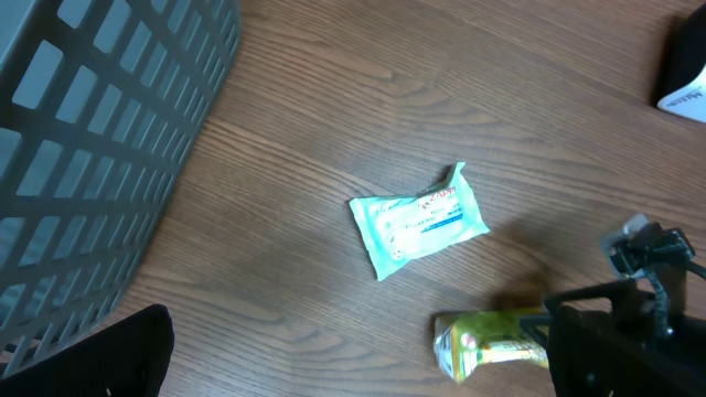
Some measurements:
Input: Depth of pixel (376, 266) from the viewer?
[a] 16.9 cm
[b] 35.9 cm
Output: [b]
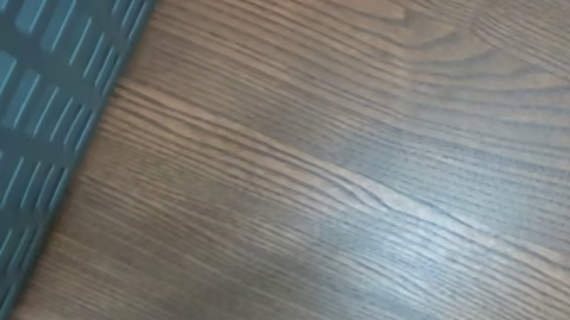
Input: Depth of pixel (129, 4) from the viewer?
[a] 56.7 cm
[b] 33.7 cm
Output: [b]
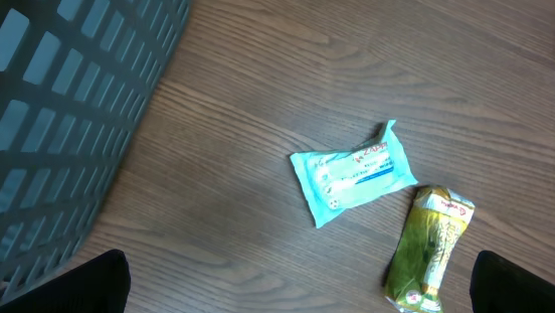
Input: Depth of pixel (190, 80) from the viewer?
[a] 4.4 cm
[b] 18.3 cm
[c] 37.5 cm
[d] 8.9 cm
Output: [c]
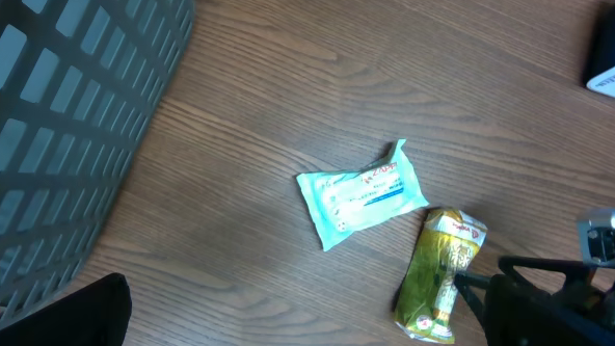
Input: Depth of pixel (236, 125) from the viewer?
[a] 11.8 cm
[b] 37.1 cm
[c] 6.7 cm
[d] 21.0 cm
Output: [b]
